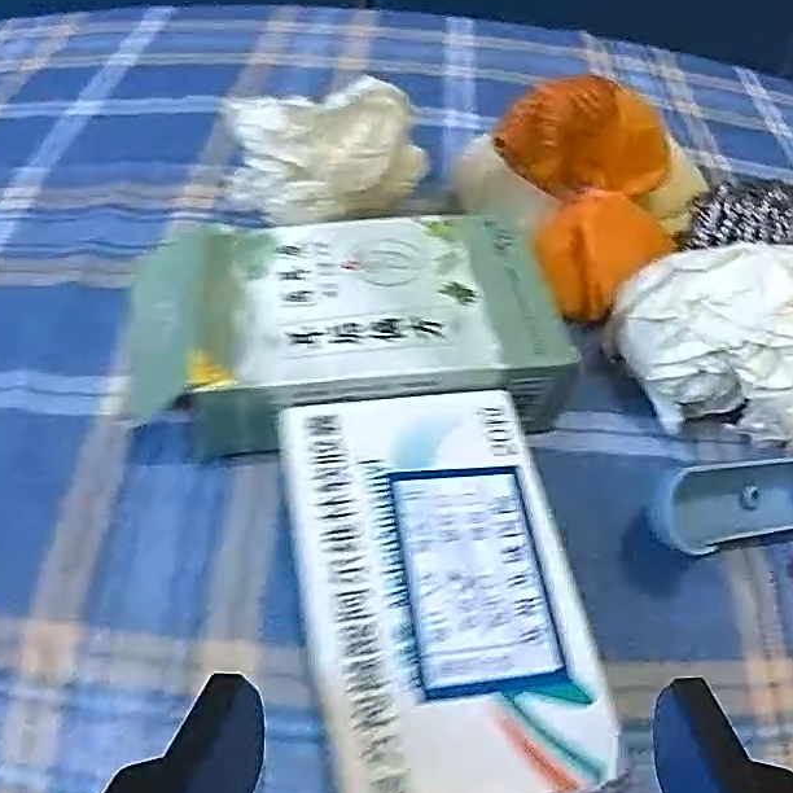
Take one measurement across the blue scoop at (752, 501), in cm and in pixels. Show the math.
Real size ≈ 2.0 cm
Opposite edges: (746, 460), (758, 542)
Apparent size = √((758 − 746)² + (542 − 460)²) = 83 px
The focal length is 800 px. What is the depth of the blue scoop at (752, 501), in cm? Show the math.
Depth = focal length × real size ÷ apparent size = 800 × 2.0 ÷ 83 = 19.3 cm
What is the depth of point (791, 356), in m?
0.17
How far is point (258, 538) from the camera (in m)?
0.17
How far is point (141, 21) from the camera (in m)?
0.33
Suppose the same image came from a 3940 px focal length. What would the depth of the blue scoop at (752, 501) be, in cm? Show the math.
Depth = focal length × real size ÷ apparent size = 3940 × 2.0 ÷ 83 = 94.9 cm
